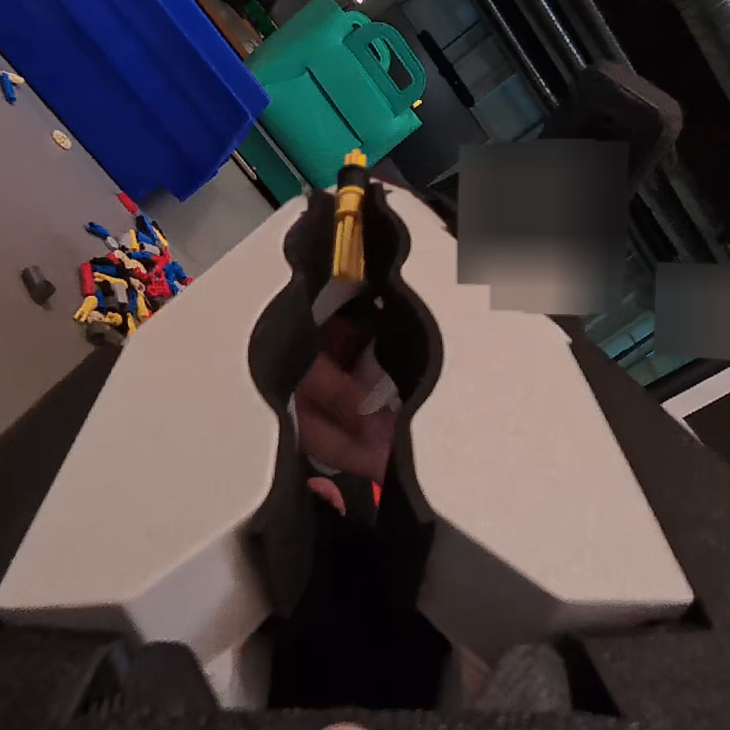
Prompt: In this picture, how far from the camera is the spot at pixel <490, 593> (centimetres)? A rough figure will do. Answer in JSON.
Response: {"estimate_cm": 7}

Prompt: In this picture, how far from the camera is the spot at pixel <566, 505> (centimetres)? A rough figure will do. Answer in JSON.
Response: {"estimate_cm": 8}

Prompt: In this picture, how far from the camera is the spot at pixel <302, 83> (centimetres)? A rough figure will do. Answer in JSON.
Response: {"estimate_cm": 131}

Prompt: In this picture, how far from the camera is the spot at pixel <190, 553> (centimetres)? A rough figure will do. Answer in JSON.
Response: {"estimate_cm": 7}

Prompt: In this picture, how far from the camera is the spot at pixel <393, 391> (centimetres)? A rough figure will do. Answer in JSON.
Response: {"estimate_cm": 24}

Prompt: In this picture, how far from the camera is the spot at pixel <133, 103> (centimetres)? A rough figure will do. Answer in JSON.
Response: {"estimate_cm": 43}

